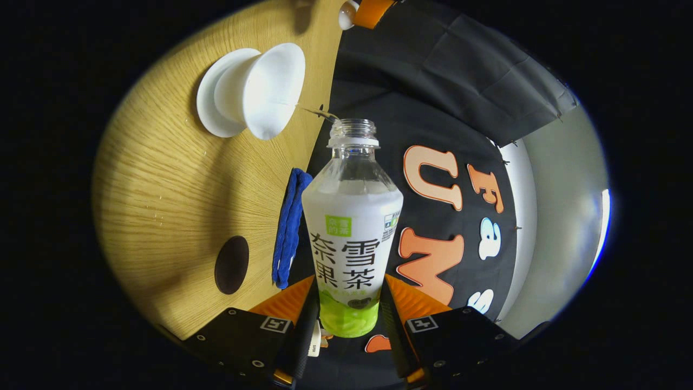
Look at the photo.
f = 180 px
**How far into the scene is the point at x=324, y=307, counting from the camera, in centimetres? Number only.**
11.5

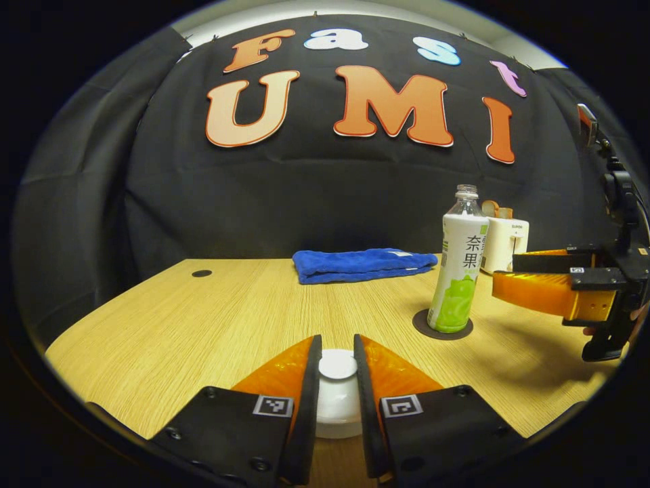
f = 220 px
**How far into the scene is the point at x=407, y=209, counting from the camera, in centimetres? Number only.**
57.8

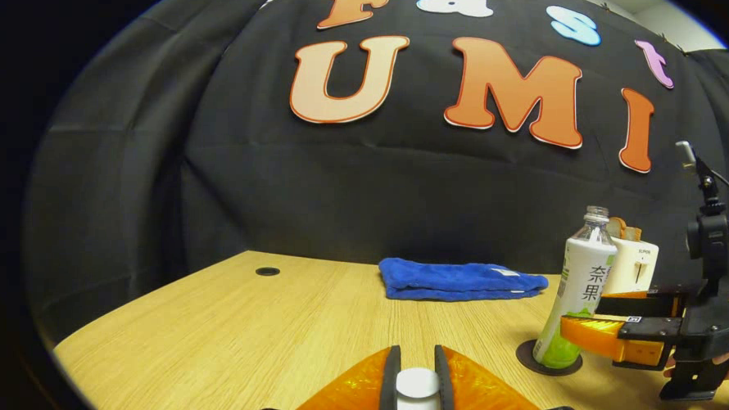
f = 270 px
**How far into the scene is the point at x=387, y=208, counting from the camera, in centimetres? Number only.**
61.4

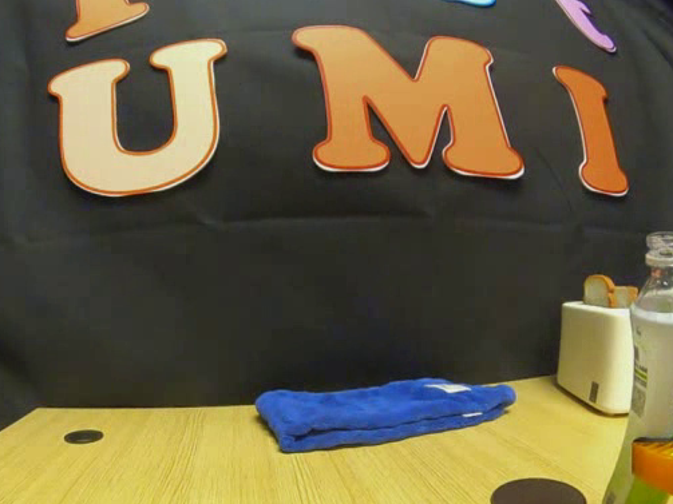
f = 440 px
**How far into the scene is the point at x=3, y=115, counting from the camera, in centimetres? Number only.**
57.2

